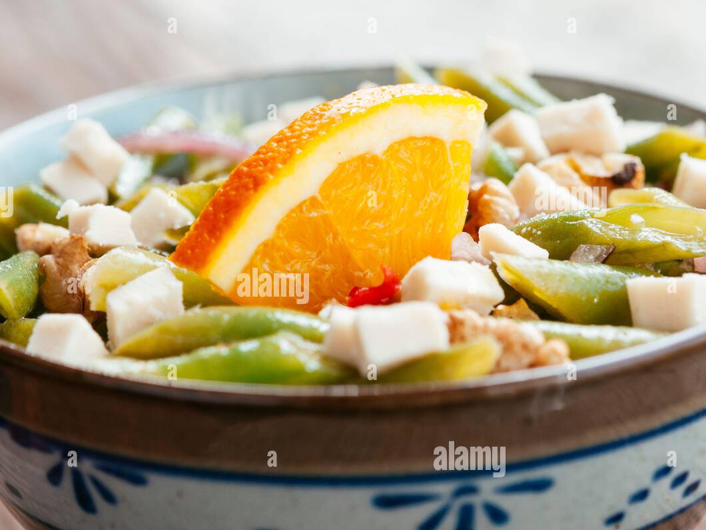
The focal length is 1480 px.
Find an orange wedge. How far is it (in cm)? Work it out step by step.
Position in the image: (340, 199)
Opposite edges: (202, 274), (483, 118)
Apparent span = sqrt((483 - 202)**2 + (274 - 118)**2) = 321 px
Actual span ~ 5.7 cm
Distance from the camera = focal length * actual span / apparent span = 1480 * 5.7 / 321 = 26.3 cm
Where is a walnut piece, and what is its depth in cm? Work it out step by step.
Position in the image: (509, 340)
Opposite edges: (449, 320), (569, 361)
Apparent span = sqrt((569 - 449)**2 + (361 - 320)**2) = 127 px
Actual span ~ 1.9 cm
Distance from the camera = focal length * actual span / apparent span = 1480 * 1.9 / 127 = 22.1 cm
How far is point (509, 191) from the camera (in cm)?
29.3
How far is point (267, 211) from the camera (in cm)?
25.5
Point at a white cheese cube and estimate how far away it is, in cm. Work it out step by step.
Position in the image: (385, 335)
Opposite edges: (324, 341), (446, 328)
Apparent span = sqrt((446 - 324)**2 + (341 - 328)**2) = 123 px
Actual span ~ 1.8 cm
Distance from the camera = focal length * actual span / apparent span = 1480 * 1.8 / 123 = 21.7 cm
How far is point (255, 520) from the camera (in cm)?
21.6
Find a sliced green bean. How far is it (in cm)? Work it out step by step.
Position in the image: (241, 363)
Opposite edges: (90, 363), (345, 366)
Apparent span = sqrt((345 - 90)**2 + (366 - 363)**2) = 255 px
Actual span ~ 3.9 cm
Distance from the camera = focal length * actual span / apparent span = 1480 * 3.9 / 255 = 22.6 cm
